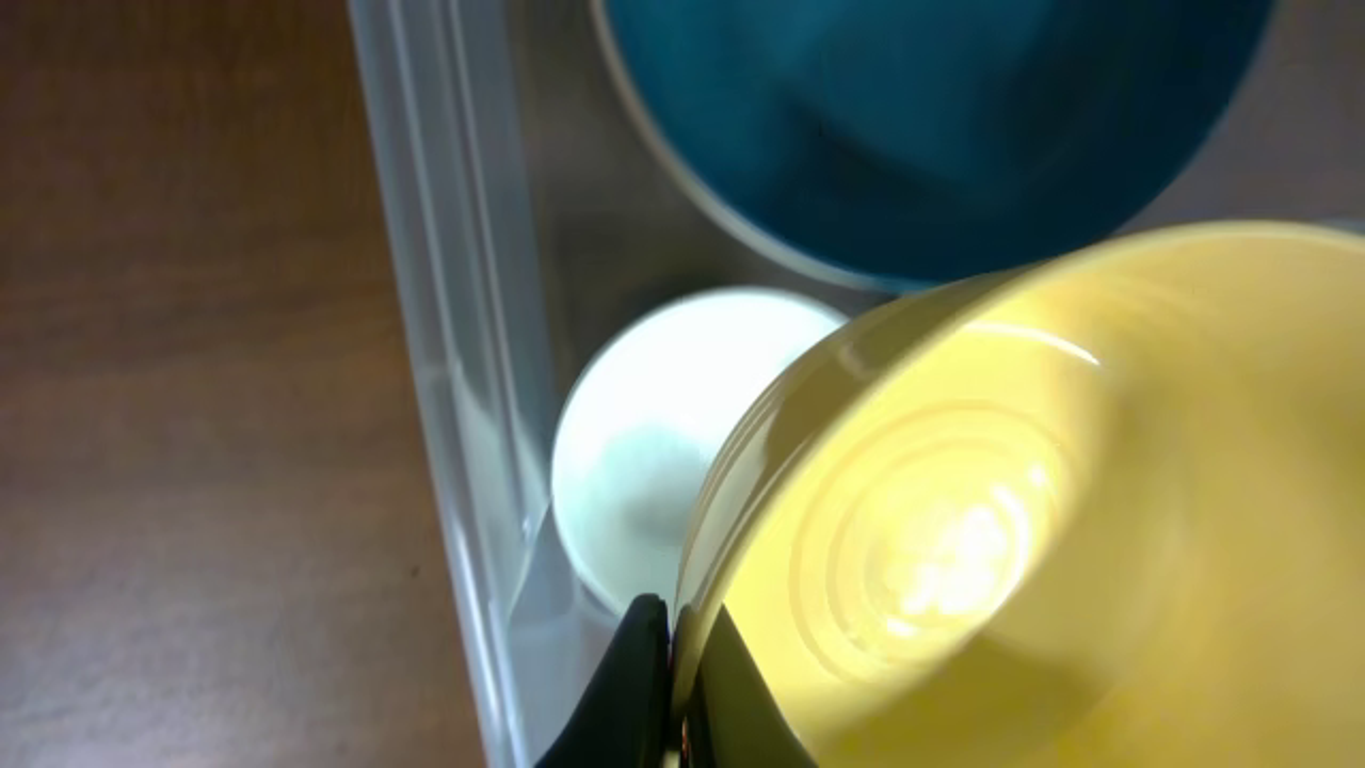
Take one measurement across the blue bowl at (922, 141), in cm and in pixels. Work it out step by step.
True size ≈ 16.8 cm
Edges: (653, 145), (1197, 145)
Apparent size = 1197 - 653 = 544 px
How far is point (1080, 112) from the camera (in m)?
0.240
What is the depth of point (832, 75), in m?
0.245
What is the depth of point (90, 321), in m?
0.244
